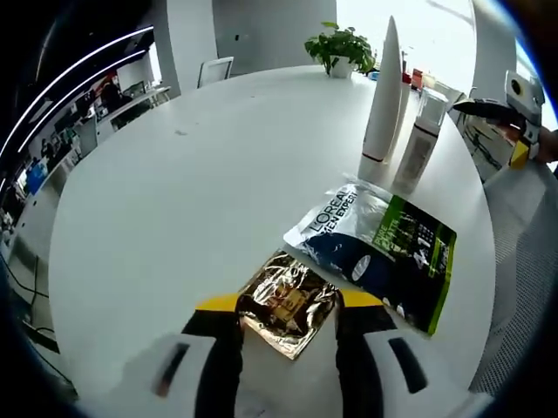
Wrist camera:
| distance from camera to the surface at column 339, row 117 | 13.1 inches |
| the surface at column 168, row 317 range from camera | 4.2 inches |
| front-most of the surface at column 209, row 316, the surface at column 202, row 110 | The surface at column 209, row 316 |
| which nearer the surface at column 276, row 199 or the surface at column 261, row 359 | The surface at column 261, row 359 |
| the surface at column 301, row 326 distance from lens | 4.2 inches |
| 3D dist the surface at column 168, row 317 to the surface at column 339, row 117 | 16.3 inches |
